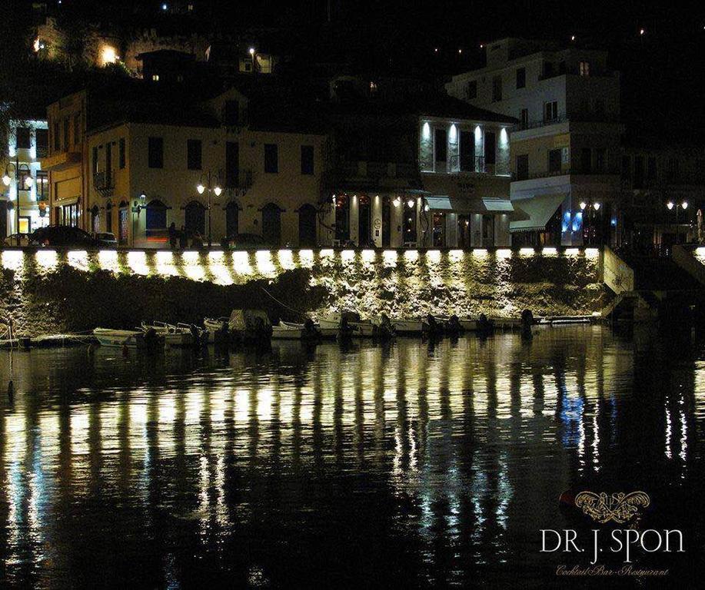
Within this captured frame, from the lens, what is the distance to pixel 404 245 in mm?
72812

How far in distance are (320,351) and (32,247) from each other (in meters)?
17.1

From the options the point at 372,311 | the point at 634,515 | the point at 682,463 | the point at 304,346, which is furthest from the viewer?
the point at 372,311

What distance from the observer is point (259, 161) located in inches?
2714

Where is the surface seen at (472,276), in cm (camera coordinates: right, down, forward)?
(780, -117, 7081)

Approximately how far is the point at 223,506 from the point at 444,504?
433 centimetres

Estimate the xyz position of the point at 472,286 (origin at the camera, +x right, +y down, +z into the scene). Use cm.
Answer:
(780, -52, 7081)

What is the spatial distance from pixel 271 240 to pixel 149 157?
9095 millimetres

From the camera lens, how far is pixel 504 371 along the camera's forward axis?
1772 inches

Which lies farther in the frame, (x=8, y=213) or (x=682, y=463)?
(x=8, y=213)

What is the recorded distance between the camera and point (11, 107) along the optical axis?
5888 cm

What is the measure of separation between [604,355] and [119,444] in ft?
98.3

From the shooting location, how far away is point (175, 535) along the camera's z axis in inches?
763

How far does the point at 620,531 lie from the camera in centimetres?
1917

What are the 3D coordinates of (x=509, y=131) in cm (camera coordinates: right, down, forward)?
(1133, -1180, 7869)

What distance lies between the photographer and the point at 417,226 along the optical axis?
74.6 metres

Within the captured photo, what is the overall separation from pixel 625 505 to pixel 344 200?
2115 inches

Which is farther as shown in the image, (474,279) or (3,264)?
(474,279)

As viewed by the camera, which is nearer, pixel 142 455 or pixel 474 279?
pixel 142 455

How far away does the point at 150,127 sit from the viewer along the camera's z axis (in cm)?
6556

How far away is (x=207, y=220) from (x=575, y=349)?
80.6ft

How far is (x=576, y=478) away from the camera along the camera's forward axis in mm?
23625

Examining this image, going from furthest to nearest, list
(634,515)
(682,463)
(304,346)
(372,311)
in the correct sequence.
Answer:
(372,311) > (304,346) > (682,463) > (634,515)
